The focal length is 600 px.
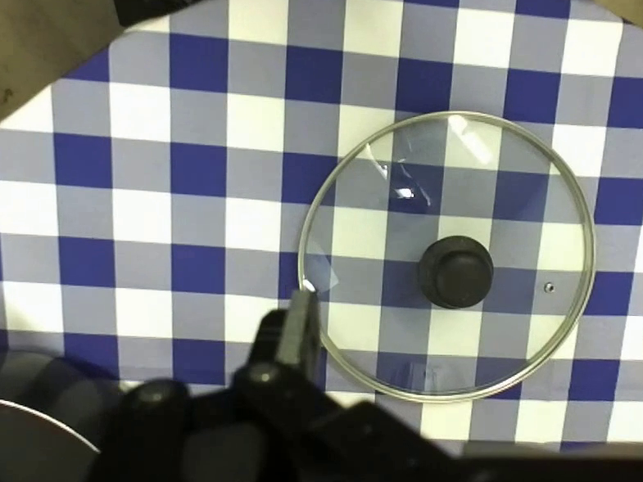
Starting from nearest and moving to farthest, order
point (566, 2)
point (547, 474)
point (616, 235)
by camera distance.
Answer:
1. point (547, 474)
2. point (566, 2)
3. point (616, 235)

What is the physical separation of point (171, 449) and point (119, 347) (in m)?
0.448

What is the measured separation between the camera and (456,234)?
49.4 centimetres

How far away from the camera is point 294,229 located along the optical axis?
496mm

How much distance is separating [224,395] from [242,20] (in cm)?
39.4

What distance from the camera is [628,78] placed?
464 millimetres

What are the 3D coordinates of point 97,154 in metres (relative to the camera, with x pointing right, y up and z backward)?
(-0.172, 0.067, -0.480)

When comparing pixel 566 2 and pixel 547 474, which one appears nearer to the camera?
pixel 547 474

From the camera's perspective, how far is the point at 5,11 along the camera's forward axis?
1.159 metres

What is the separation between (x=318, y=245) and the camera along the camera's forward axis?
49.7 centimetres

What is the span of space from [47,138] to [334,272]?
244mm

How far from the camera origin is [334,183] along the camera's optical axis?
48.6 cm

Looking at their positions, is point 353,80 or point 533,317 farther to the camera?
point 533,317

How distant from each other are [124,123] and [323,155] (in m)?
0.154

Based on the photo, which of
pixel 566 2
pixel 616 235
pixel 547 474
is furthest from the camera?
pixel 616 235

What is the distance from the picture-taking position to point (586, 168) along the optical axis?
0.479 metres

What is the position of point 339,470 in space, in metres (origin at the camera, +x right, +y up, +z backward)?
(0.003, -0.034, -0.088)

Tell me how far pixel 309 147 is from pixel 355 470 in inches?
16.12

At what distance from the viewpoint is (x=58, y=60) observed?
46.19 inches

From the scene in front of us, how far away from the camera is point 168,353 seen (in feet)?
1.699

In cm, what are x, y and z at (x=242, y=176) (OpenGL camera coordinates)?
(-6.3, 5.2, -48.6)

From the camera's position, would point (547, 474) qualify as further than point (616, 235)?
No

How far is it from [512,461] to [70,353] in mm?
487
